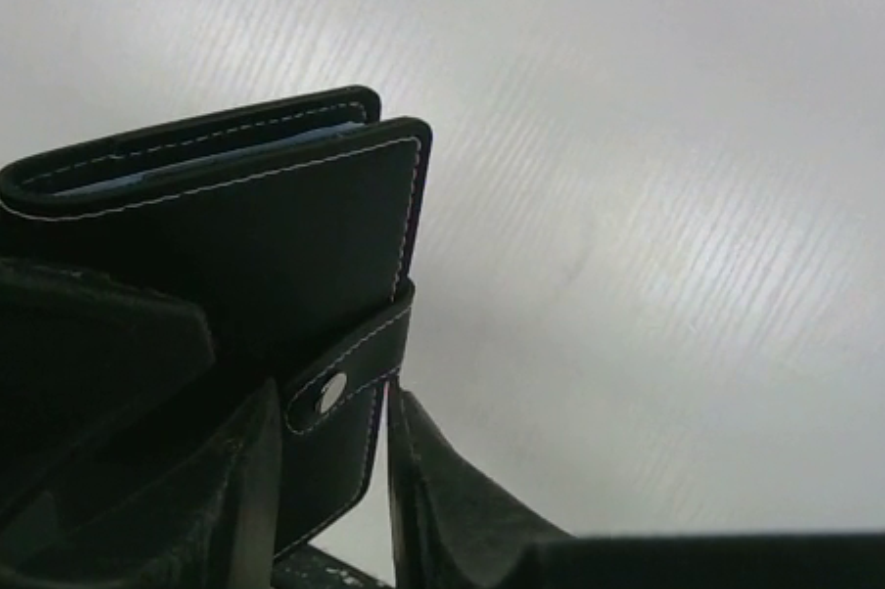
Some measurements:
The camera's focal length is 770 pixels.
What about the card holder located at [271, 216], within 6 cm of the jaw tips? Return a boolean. True
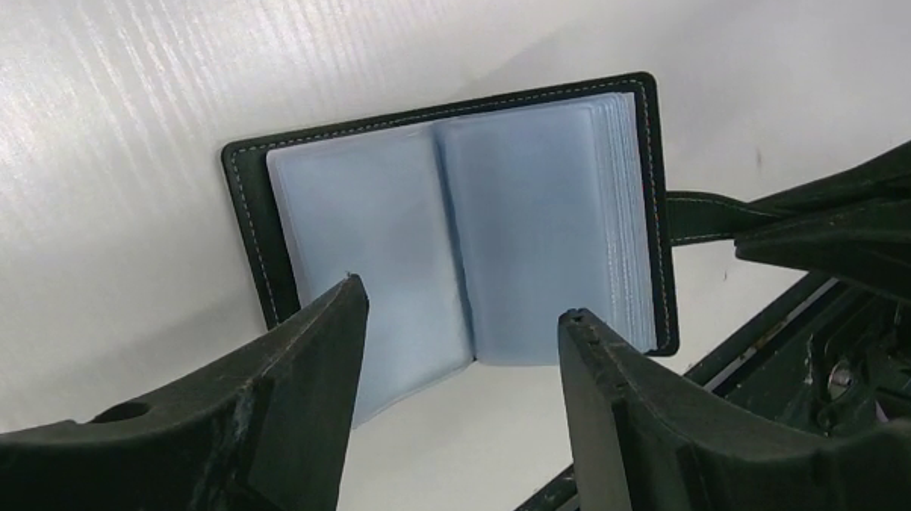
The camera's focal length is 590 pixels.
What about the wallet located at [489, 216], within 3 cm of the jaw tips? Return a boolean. False
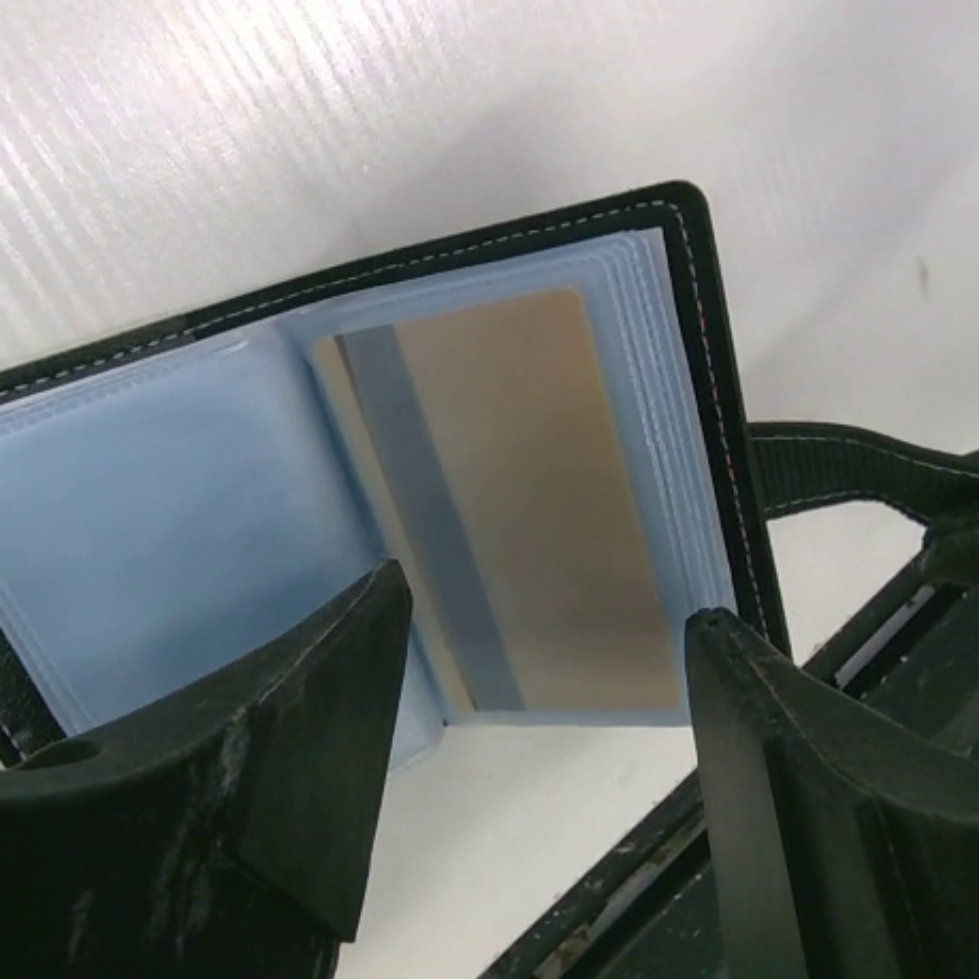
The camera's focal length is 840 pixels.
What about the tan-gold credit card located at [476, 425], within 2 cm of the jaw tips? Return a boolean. False
